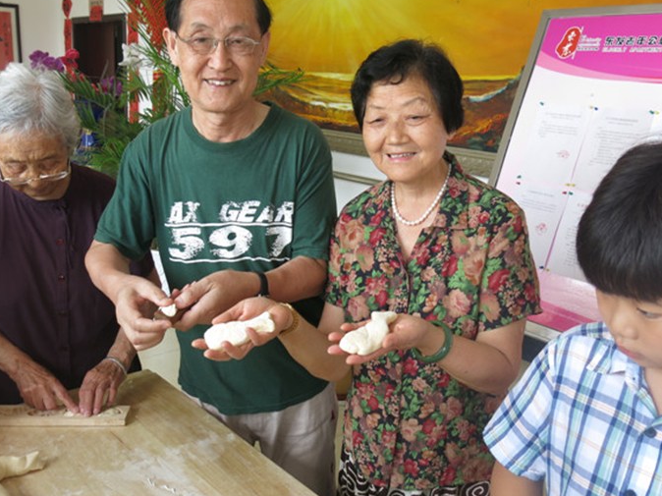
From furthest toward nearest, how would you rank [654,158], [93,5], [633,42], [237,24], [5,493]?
[93,5]
[633,42]
[237,24]
[5,493]
[654,158]

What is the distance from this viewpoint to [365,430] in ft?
4.30

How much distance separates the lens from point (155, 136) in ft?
4.81

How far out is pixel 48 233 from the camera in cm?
152

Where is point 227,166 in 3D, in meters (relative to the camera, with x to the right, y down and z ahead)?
(-0.25, -0.20, 1.40)

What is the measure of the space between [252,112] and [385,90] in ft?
1.26

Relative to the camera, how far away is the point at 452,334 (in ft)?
3.70

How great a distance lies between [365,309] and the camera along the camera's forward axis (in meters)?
1.27

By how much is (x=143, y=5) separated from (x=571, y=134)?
2.88 m

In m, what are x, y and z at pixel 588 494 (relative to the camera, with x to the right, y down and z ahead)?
(0.40, 0.38, 0.93)

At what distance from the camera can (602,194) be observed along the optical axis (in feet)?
2.67

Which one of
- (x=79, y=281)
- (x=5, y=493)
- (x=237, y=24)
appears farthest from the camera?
(x=79, y=281)

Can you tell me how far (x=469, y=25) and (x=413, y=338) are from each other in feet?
7.35

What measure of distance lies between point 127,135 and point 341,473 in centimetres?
300

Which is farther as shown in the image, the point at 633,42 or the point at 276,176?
the point at 633,42

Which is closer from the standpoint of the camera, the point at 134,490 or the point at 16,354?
the point at 134,490

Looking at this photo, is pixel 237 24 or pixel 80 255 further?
pixel 80 255

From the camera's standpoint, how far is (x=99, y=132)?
369 cm

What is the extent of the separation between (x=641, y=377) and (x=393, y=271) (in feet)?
1.65

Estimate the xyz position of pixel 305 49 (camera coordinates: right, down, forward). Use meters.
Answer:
(-0.17, -1.33, 3.87)

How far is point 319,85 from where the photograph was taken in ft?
12.6

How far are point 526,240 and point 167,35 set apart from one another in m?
0.96

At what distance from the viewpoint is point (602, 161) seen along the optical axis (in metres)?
2.01
